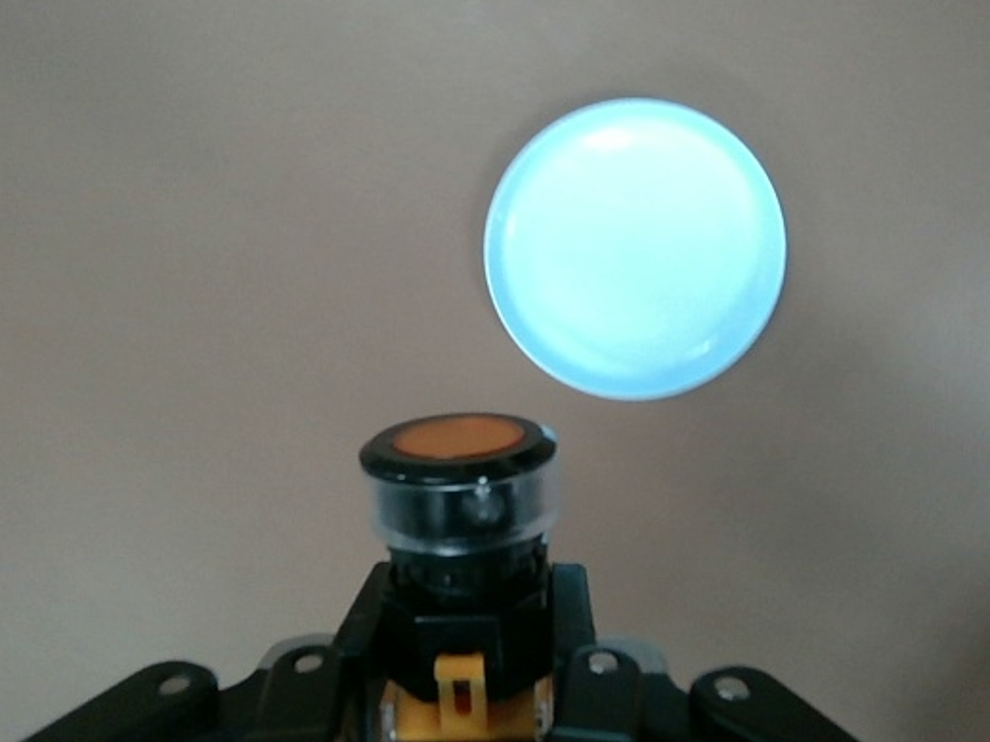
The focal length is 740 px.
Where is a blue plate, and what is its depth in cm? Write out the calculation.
Position in the image: (637, 247)
Edge pixels: (484, 249), (784, 249)
Apparent size = 784 - 484 = 300 px
Real size ~ 18.7 cm
Depth = focal length * real size / apparent size = 740 * 18.7 / 300 = 46.1 cm
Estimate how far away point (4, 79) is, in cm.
51.0
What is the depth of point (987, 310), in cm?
46.1
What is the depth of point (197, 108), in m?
0.497
